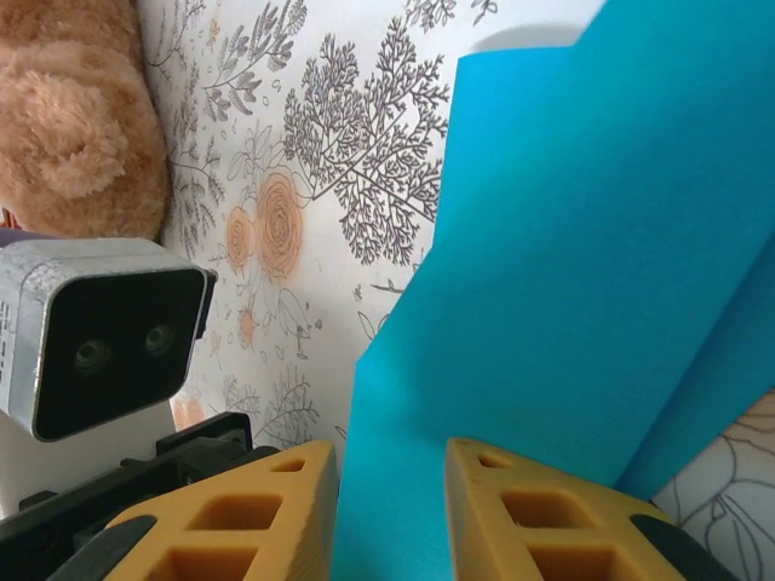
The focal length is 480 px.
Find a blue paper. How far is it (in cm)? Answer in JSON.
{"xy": [607, 223], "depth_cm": 6.6}
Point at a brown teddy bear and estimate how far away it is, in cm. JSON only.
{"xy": [81, 138], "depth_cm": 22.9}
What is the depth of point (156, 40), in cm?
30.3
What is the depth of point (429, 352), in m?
0.093
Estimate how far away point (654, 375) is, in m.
0.064
